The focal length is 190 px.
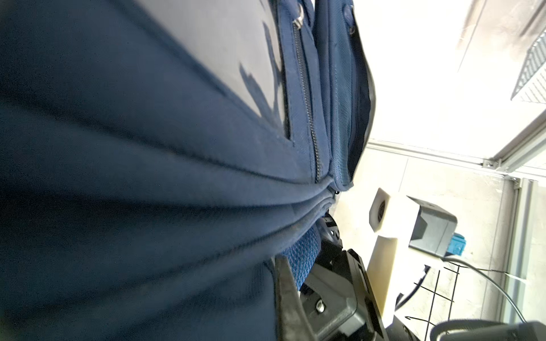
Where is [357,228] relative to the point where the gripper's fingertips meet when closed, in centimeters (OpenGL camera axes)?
(32.6, -18.4, -63.4)

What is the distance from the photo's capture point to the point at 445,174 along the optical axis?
2.190 ft

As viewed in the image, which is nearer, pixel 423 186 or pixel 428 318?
pixel 428 318

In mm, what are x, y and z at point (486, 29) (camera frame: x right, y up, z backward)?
(373, 215, -331)

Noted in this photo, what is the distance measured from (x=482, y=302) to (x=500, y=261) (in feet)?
0.40

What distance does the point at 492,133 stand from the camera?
51.2 cm

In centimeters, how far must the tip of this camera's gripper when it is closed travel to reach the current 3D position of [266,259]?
0.6

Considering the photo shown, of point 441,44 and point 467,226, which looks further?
point 467,226

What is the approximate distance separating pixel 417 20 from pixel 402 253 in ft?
1.42

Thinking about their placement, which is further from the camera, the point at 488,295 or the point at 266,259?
the point at 488,295

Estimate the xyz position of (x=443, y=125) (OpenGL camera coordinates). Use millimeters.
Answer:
(506, 101, -564)

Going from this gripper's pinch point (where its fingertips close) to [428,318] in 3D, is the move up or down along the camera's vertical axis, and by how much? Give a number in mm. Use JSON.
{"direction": "down", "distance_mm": 373}

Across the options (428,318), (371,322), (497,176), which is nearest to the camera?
(371,322)

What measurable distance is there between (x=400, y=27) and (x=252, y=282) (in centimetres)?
50.9

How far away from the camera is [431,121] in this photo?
56.6 centimetres

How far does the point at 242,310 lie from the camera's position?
0.07 m

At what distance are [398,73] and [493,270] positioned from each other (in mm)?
574

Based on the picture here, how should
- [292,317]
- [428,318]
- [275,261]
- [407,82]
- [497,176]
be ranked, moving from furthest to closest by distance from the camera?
[497,176], [428,318], [407,82], [275,261], [292,317]

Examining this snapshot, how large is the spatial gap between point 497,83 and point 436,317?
0.59 m

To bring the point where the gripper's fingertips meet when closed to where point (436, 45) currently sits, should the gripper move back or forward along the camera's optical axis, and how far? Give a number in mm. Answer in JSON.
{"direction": "forward", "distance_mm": 290}

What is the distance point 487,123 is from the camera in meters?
0.49

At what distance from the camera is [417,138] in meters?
0.67

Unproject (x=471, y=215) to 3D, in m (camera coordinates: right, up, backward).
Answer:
(0.624, -0.158, -0.598)

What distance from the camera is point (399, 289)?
133 millimetres

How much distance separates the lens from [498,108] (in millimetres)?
446

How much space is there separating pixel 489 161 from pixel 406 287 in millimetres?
752

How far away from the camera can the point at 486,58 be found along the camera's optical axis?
0.37 metres
